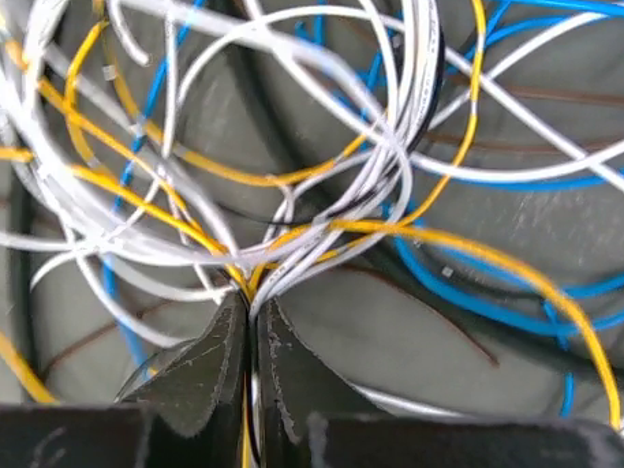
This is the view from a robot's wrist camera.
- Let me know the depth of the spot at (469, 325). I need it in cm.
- It's 14.6 centimetres away.
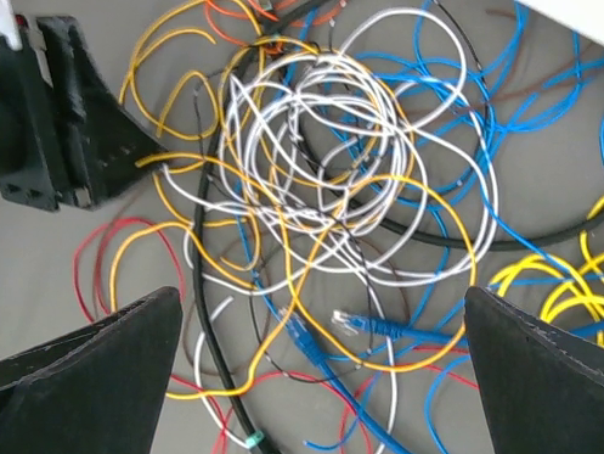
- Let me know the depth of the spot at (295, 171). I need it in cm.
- It's 32.1 centimetres away.
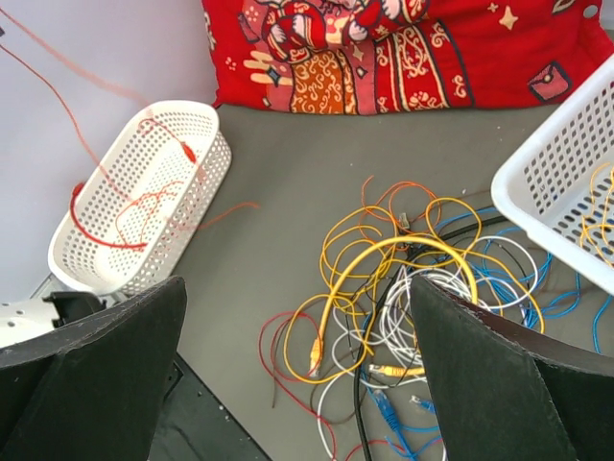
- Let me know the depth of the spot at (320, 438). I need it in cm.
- It's 42.2 centimetres away.
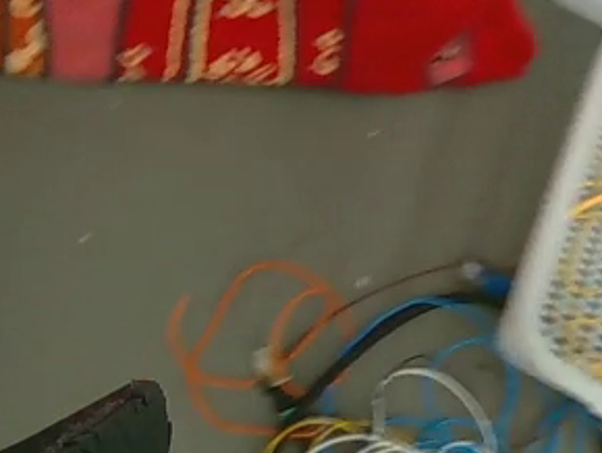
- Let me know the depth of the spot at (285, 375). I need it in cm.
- It's 47.5 centimetres away.
